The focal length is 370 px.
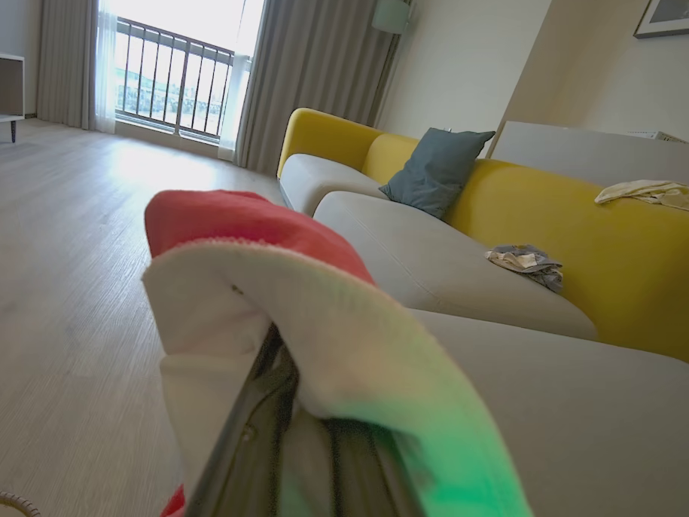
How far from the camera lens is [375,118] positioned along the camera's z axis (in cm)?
368.2

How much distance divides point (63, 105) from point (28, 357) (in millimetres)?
3065

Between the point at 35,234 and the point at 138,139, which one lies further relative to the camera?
the point at 138,139

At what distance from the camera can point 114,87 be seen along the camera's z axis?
298.7cm

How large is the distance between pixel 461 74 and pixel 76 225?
2376 mm

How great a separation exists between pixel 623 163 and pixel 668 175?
153 mm

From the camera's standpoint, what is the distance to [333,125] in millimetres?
2736

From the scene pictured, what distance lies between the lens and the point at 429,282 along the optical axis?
0.871 metres

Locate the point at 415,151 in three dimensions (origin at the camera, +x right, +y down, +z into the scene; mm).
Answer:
(350, -532, 1922)

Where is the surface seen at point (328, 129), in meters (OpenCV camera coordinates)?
(-0.118, -0.944, 2.742)

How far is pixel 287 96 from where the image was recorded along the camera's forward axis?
3379mm

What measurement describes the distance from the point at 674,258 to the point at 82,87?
373.9cm

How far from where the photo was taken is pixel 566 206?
121.2 cm

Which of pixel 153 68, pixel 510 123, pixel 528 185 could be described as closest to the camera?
pixel 528 185

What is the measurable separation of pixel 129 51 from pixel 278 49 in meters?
1.286

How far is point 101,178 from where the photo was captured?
190.1cm

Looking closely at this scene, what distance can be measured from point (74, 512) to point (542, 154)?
1875 mm

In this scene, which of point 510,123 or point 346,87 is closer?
point 510,123

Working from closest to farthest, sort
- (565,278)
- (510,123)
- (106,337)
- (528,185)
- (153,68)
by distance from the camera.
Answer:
(106,337)
(565,278)
(528,185)
(510,123)
(153,68)

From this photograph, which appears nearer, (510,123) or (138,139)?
(510,123)

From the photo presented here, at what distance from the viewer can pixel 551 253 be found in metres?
1.202

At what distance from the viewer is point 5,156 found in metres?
1.772

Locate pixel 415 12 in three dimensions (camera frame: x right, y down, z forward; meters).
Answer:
(0.603, -2.110, 3.260)
